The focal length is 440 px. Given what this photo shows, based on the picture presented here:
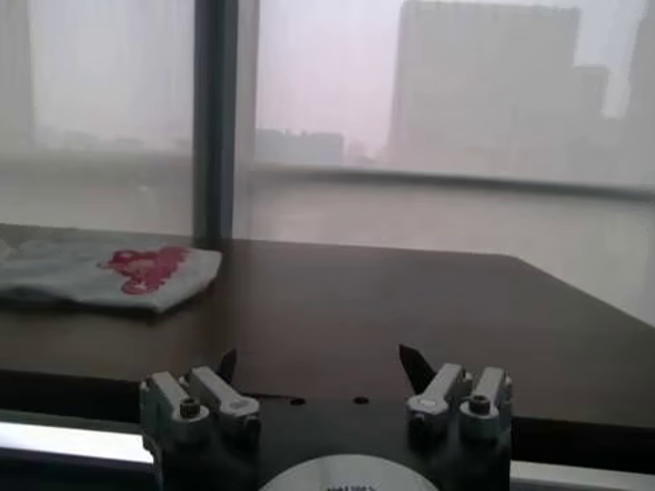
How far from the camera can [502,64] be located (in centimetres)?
97.1

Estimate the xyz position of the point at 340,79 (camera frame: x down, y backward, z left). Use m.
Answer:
(-0.370, -0.993, -0.028)

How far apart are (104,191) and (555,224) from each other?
1076 millimetres

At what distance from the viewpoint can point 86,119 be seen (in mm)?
1012

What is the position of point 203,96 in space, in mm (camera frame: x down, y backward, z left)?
(-341, -1003, 286)

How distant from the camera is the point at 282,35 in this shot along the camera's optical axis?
964mm

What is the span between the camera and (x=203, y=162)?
3.416 feet

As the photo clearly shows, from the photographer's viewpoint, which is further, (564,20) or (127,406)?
(564,20)

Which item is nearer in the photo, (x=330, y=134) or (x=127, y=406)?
(x=127, y=406)

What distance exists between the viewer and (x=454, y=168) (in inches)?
40.79

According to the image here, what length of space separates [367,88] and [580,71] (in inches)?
17.64

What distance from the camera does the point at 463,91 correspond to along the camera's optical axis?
0.99 metres

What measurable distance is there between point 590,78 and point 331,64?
551 mm

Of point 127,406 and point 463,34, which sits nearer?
point 127,406

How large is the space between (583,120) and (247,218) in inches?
30.71

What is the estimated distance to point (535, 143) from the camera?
1007mm

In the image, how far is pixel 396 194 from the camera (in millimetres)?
1056

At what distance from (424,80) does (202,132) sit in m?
0.52

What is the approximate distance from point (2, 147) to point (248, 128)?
1.985ft

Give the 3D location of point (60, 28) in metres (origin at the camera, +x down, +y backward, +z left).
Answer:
(-0.484, -0.951, 0.596)

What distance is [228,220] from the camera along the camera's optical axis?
1062 mm
